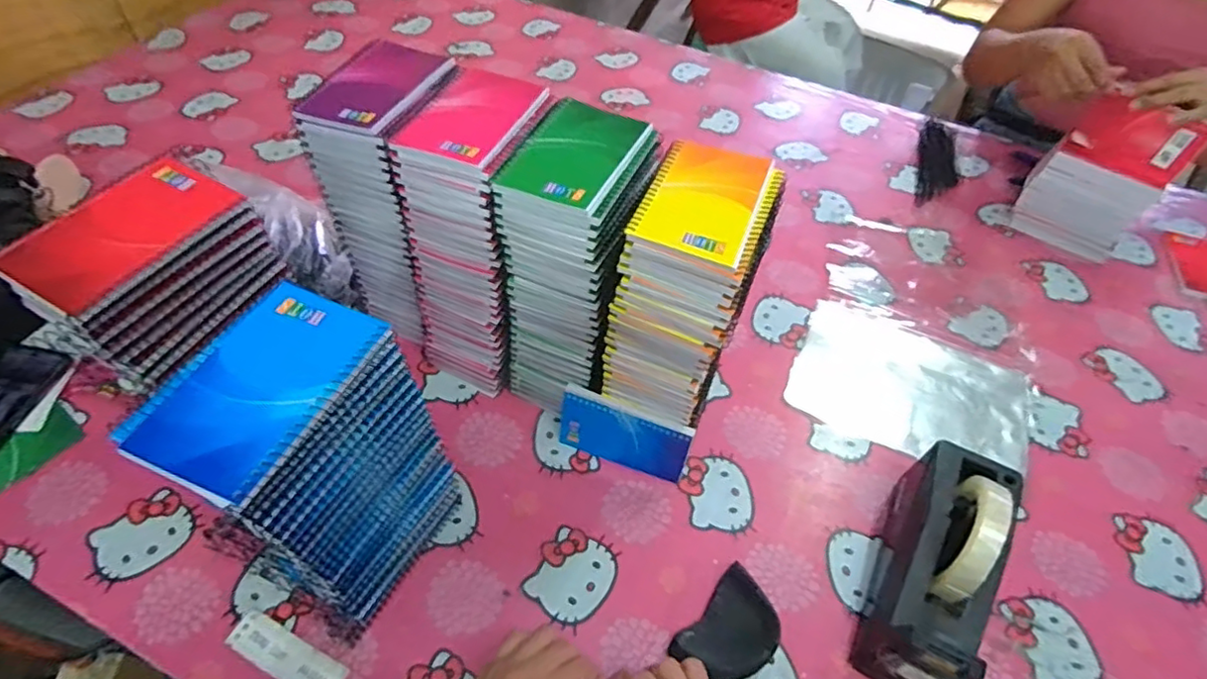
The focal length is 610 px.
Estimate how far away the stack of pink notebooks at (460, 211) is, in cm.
61.9
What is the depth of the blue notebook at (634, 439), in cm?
60.9
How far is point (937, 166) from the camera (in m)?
0.968
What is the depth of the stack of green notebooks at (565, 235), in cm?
58.3
